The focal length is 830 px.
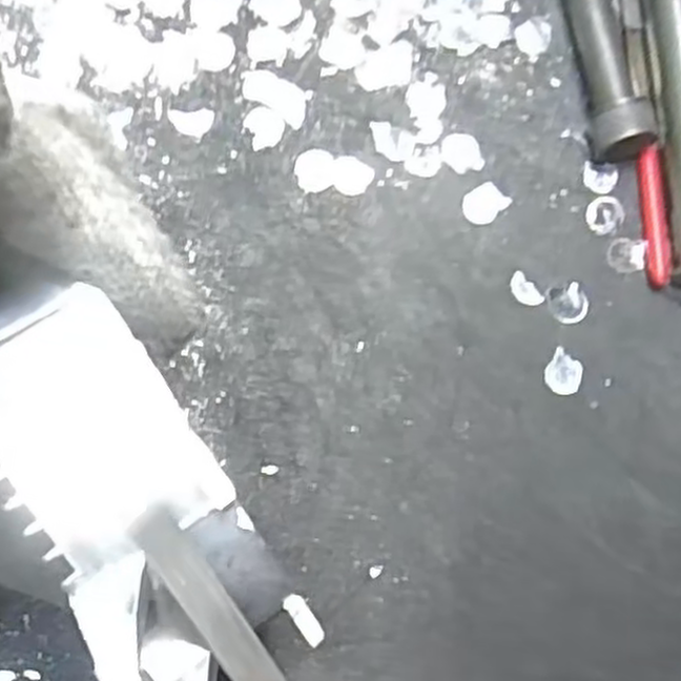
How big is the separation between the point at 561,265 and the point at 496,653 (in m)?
0.15

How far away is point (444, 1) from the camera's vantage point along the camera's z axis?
0.36 metres

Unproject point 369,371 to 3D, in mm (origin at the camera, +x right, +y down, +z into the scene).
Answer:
(11, 13, 322)

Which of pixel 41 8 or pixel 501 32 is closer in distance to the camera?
pixel 41 8

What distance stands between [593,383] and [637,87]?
128 millimetres

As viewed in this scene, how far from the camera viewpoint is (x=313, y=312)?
1.059ft

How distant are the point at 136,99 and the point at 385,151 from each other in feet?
0.33

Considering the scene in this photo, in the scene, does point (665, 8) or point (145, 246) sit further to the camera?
point (665, 8)

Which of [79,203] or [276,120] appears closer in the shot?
[79,203]

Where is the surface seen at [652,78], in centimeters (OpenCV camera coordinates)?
(12.6, -10.5, 37.1)

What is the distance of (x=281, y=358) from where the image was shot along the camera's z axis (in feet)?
1.03

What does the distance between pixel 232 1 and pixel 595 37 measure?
5.72 inches

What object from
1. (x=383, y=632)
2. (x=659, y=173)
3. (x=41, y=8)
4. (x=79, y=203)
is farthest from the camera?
(x=659, y=173)

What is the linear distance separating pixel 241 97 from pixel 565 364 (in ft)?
0.54

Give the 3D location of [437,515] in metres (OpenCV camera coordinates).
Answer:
(0.036, 0.067, 0.314)

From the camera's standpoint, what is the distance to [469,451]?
0.32 m

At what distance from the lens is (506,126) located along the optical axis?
360 mm

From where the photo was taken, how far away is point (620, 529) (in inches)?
13.04

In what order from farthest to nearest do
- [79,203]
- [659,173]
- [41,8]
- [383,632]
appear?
1. [659,173]
2. [41,8]
3. [383,632]
4. [79,203]

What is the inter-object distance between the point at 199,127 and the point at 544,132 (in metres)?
0.14

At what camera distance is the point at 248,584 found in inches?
7.04

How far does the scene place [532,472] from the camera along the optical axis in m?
0.33

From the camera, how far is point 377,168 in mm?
342
